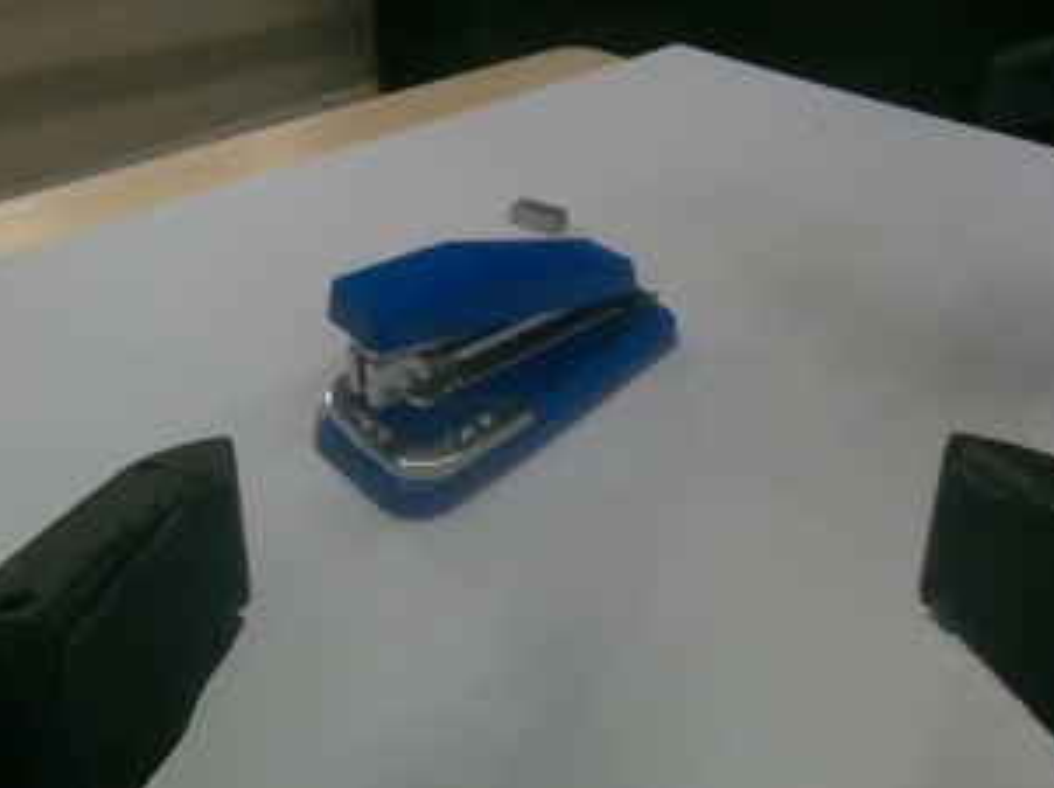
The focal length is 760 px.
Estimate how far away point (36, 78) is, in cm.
124.1
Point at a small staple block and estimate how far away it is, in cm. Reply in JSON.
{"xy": [537, 218], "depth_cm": 34.6}
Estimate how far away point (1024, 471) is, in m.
0.077
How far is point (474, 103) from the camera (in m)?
0.528
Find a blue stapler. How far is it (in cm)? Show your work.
Location: (505, 327)
Edges: (320, 450), (595, 244)
Span in the image = √((595 − 320)² + (450 − 244)²) = 344 px
Physical span ≈ 11.3 cm
Depth = focal length × physical span / span in the image = 760 × 11.3 / 344 = 25.0 cm
